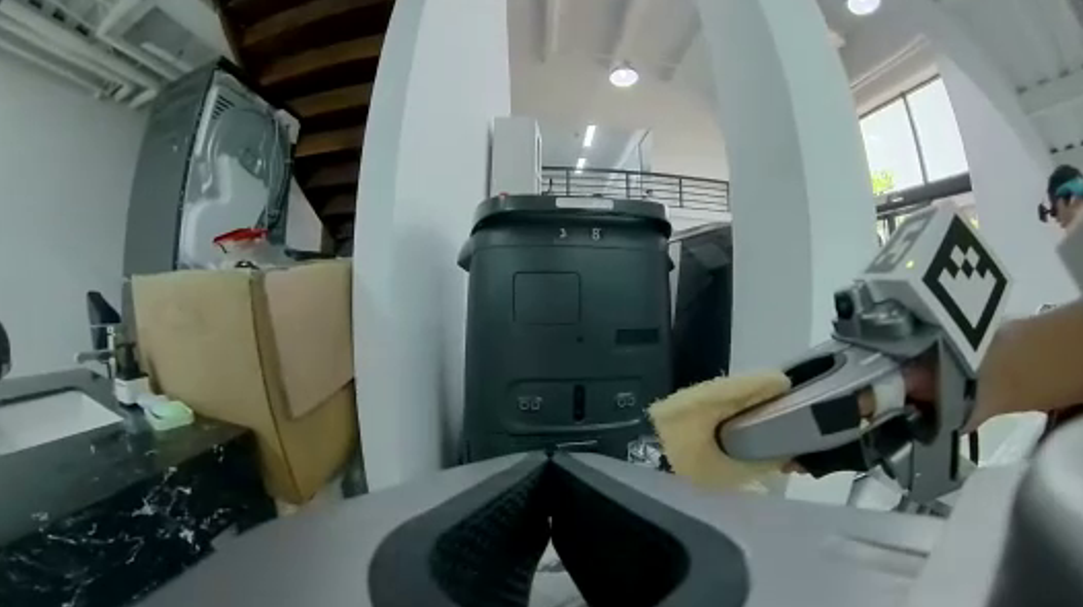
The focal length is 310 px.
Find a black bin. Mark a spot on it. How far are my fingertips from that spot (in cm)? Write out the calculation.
Where the fingertips would meet: at (573, 450), depth ≈ 11.0 cm
Black bin: at (567, 328), depth ≈ 72.6 cm
Ahead = object depth - fingertip depth = 72.6 - 11.0 = 61.6 cm
Right of the fingertips ≈ 2.7 cm
Down from the fingertips ≈ -0.4 cm
Straight-line distance = √(ahead² + right² + down²) = √(61.6² + 2.7² + (-0.4)²) = 61.7 cm
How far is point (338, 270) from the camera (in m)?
0.589
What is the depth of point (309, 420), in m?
0.500
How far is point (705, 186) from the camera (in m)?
6.007
